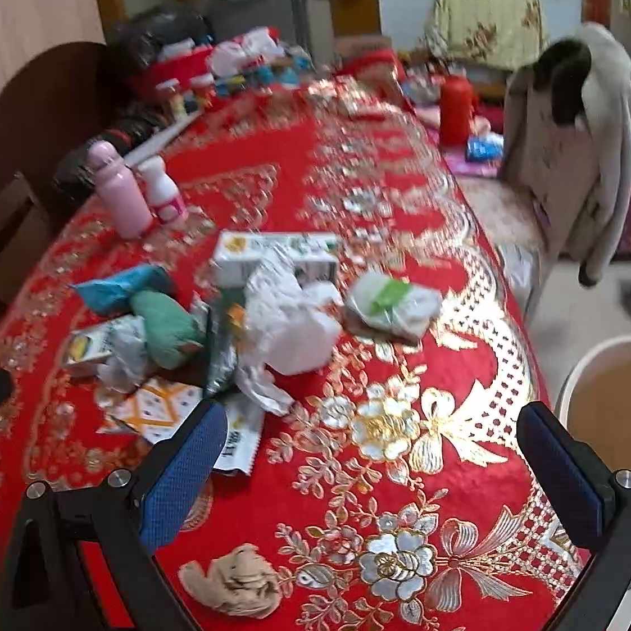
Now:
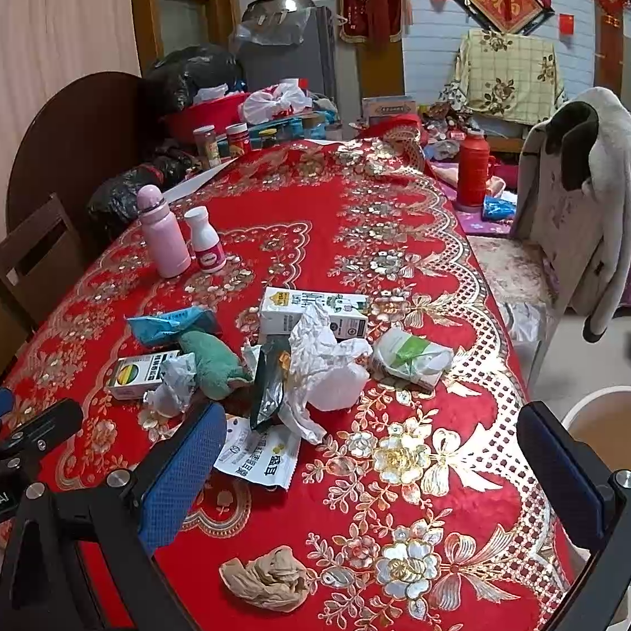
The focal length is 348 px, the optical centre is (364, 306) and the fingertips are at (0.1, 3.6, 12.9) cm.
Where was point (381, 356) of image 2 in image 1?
[357, 304]
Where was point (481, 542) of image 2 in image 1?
[484, 529]
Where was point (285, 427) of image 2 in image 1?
[244, 396]
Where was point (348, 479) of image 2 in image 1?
[322, 455]
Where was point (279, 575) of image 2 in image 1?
[243, 581]
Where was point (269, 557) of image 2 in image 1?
[231, 558]
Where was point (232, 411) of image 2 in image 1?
[189, 380]
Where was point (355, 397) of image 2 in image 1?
[325, 354]
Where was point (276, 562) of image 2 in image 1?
[238, 566]
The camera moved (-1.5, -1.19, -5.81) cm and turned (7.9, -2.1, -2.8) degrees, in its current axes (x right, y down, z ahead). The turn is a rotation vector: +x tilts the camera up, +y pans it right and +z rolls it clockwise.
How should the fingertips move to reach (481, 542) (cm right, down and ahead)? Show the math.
Same point in image 1: (484, 529)
Lens distortion: too large to triangulate
Depth ≈ 22.1 cm
Right of the camera ≈ 9.4 cm
Down from the camera ≈ 19.0 cm
From the fingertips = (right, down, depth) - fingertips = (9.4, 19.0, 22.1) - (0.1, 3.6, 12.9) = (9.3, 15.4, 9.2) cm
Is that point where the fingertips would close? no
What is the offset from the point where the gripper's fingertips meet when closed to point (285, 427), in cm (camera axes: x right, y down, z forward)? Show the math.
Same point in image 1: (244, 396)
Lens distortion: small
With the camera's turn undone = (244, 396) rotated by (-7.9, 2.1, 2.8) degrees = (247, 442)
Shift in x = 247 - 285 = -38 px
Pixels from centre = 247 - 364 = -117 px
Depth = (focal length * move right - pixels from centre * move ahead) / shift = (348 * (-1.5) - (-117) * (-5.81)) / (-38) = (-522 - 679.77) / (-38) = -1201.77 / (-38) = 31.6 cm
Right of the camera ≈ -7.7 cm
Down from the camera ≈ 11.7 cm
From the fingertips = (right, down, depth) - fingertips = (-7.7, 11.7, 31.6) - (0.1, 3.6, 12.9) = (-7.8, 8.1, 18.7) cm
Is that point where the fingertips would close? no
